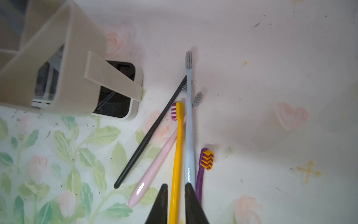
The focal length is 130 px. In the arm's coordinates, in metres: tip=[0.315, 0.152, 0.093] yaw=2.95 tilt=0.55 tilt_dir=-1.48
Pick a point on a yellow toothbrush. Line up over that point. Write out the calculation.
Yellow toothbrush: at (179, 136)
Spot straight below the gripper: (186, 159)
Gap right in the picture ≈ -0.010 m
Gap up in the picture ≈ 0.031 m
Picture right, in the arm's axes = (cos(yaw), sin(yaw)) = (cos(2.95), sin(2.95)) = (-0.982, 0.190)
Picture up, in the arm's axes = (-sin(yaw), cos(yaw)) = (-0.190, -0.982)
Move = gap right × picture right + gap up × picture up = -0.010 × (-0.982, 0.190) + 0.031 × (-0.190, -0.982) = (0.004, -0.032) m
New position = tip + move = (0.315, 0.152) + (0.004, -0.032) = (0.319, 0.120) m
Distance to move = √(0.004² + (-0.032)²) = 0.032 m
Lined up before moving (within 0.02 m)? 0.032 ≥ 0.02, so no
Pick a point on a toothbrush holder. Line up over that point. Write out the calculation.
Toothbrush holder: at (81, 44)
Spot straight below the gripper: (186, 159)
Gap right in the picture ≈ -0.068 m
Gap up in the picture ≈ 0.100 m
Picture right, in the arm's axes = (cos(yaw), sin(yaw)) = (cos(2.95), sin(2.95)) = (-0.982, 0.190)
Picture up, in the arm's axes = (-sin(yaw), cos(yaw)) = (-0.190, -0.982)
Move = gap right × picture right + gap up × picture up = -0.068 × (-0.982, 0.190) + 0.100 × (-0.190, -0.982) = (0.048, -0.111) m
New position = tip + move = (0.315, 0.152) + (0.048, -0.111) = (0.363, 0.041) m
Distance to move = √(0.048² + (-0.111)²) = 0.121 m
Lined up before moving (within 0.02 m)? 0.121 ≥ 0.02, so no
